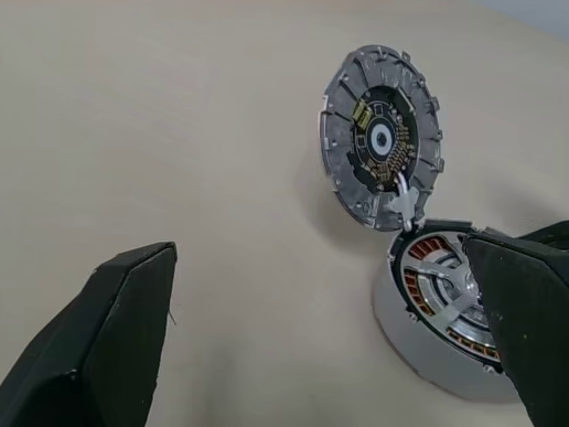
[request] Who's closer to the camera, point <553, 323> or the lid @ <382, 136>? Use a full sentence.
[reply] Of point <553, 323> and the lid @ <382, 136>, the one in front from the camera's view is point <553, 323>.
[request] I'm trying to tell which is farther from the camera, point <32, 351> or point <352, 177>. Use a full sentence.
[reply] Given point <32, 351> and point <352, 177>, the farther one from the lens is point <352, 177>.
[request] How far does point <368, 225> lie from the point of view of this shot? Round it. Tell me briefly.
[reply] Point <368, 225> is at a depth of 0.20 meters.
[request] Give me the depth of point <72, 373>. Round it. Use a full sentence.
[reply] Seen from the camera, point <72, 373> lies at a depth of 0.06 meters.
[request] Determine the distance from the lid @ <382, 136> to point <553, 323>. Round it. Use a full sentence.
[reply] The lid @ <382, 136> and point <553, 323> sit about 0.15 meters from each other.
